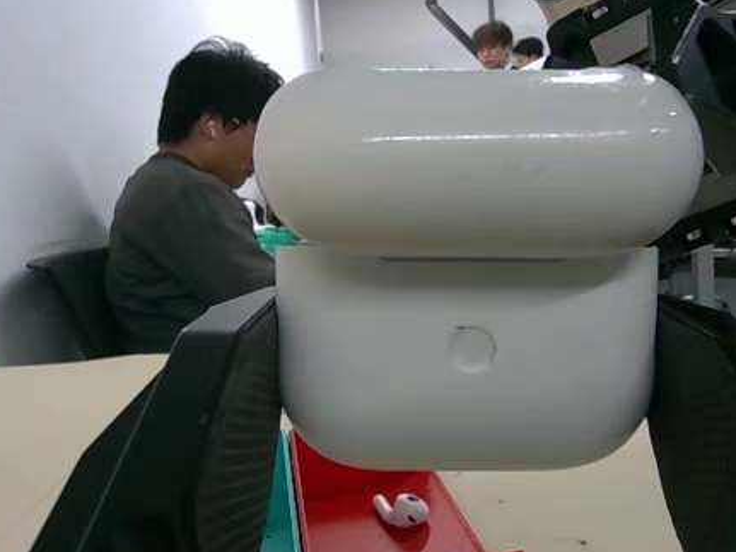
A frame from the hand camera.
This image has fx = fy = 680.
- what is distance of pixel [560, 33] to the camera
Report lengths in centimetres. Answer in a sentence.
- The camera is separated from pixel [560, 33] by 16.5 centimetres.
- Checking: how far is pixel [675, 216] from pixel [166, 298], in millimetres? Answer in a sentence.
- The real-world distance between pixel [675, 216] and pixel [166, 298] is approximately 970 millimetres.
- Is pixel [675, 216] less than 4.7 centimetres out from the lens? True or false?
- false
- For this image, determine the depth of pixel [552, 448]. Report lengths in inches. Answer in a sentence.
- The z-distance from the camera to pixel [552, 448] is 3.3 inches.
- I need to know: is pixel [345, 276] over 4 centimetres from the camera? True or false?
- true
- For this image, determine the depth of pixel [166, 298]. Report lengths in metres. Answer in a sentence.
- Pixel [166, 298] lies at roughly 0.990 metres from the camera.
